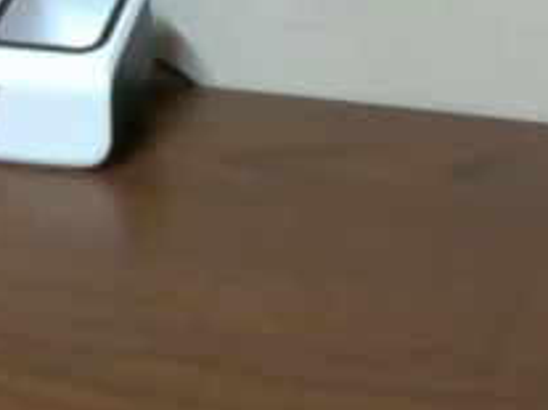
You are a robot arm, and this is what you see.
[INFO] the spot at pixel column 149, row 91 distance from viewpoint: 23.2 inches
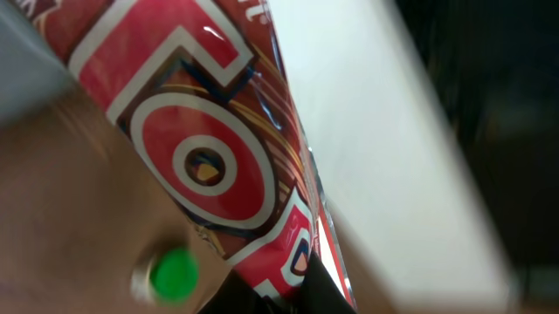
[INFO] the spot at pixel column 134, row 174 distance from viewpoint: 18.4 inches
